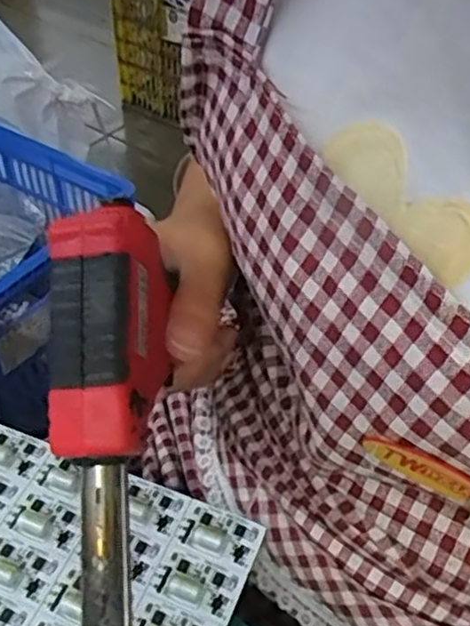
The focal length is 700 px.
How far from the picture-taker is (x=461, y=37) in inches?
7.44

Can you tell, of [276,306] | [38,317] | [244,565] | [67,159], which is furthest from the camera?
[67,159]

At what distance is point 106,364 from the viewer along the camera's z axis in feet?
0.727

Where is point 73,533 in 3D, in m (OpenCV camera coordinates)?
(-0.068, 0.093, 0.292)

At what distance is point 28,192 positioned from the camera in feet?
3.576

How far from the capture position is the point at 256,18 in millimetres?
234

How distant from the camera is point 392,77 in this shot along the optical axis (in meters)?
0.214

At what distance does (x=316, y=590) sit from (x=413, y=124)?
0.692 feet

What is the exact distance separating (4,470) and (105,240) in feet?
0.457

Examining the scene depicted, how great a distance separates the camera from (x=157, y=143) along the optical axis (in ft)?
6.186

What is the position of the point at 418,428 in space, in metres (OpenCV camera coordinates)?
(0.056, 0.035, 0.213)

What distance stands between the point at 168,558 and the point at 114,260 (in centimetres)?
13.1

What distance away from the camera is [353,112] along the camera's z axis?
0.225 meters

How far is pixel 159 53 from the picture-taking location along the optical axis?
168.3 cm

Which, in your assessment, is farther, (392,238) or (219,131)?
(219,131)

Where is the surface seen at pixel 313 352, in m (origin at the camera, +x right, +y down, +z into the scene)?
(0.027, 0.014, 0.238)

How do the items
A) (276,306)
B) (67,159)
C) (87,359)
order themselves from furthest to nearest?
1. (67,159)
2. (276,306)
3. (87,359)

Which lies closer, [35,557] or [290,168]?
[290,168]

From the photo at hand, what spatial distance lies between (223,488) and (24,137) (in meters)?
0.846

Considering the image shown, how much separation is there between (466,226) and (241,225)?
8.4 cm

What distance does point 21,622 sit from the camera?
0.873ft

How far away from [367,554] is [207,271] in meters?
0.143

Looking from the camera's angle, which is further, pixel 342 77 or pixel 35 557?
pixel 35 557
